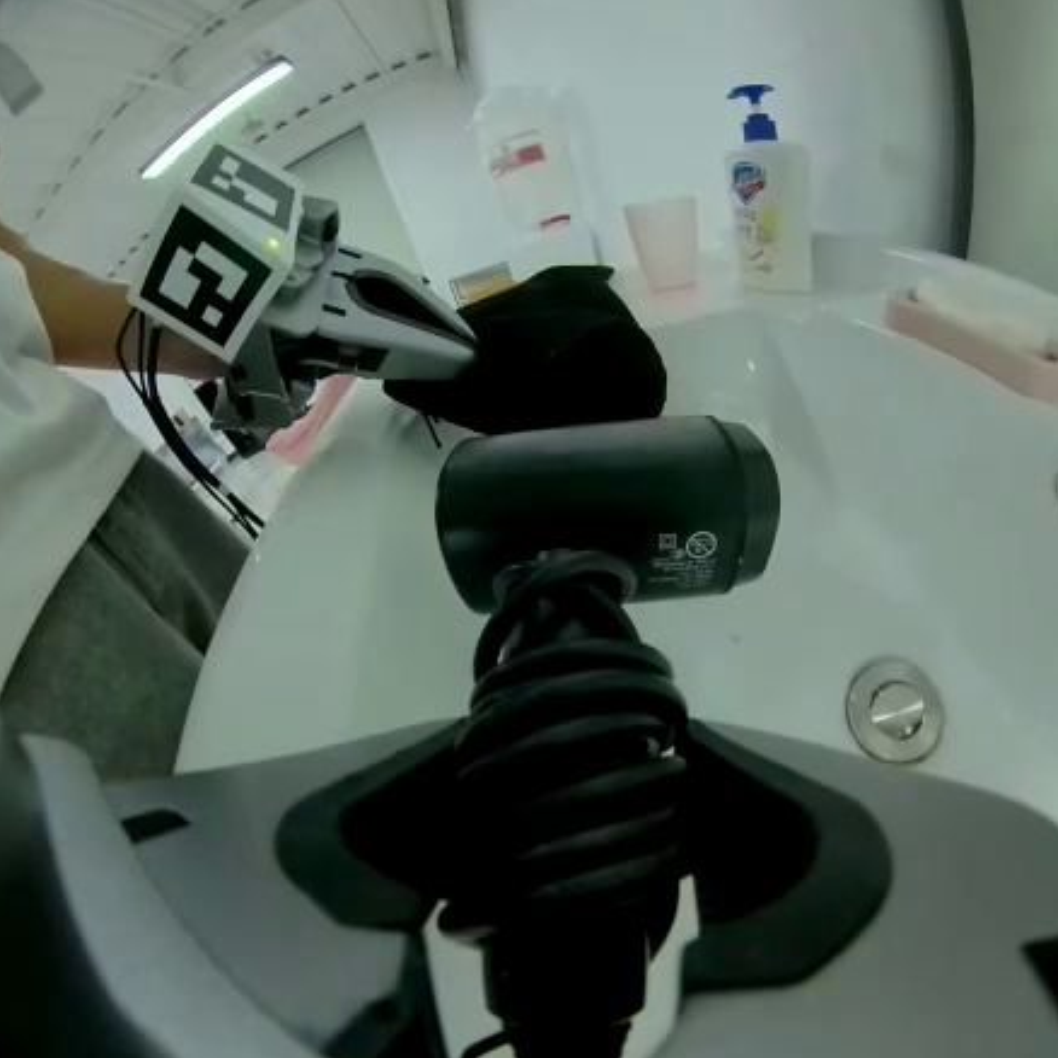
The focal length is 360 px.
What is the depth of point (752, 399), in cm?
29.9
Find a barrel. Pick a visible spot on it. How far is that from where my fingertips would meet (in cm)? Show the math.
Where the fingertips would meet: pixel (548, 710), depth ≈ 10.7 cm
Barrel: pixel (607, 508), depth ≈ 10.4 cm
Forward = object depth − fingertip depth = 10.4 − 10.7 = -0.3 cm
Right of the fingertips ≈ 1.7 cm
Down from the fingertips ≈ -6.2 cm
Straight-line distance = √(forward² + right² + down²) = √((-0.3)² + 1.7² + (-6.2)²) = 6.4 cm
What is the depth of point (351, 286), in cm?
16.8
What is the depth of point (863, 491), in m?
0.226
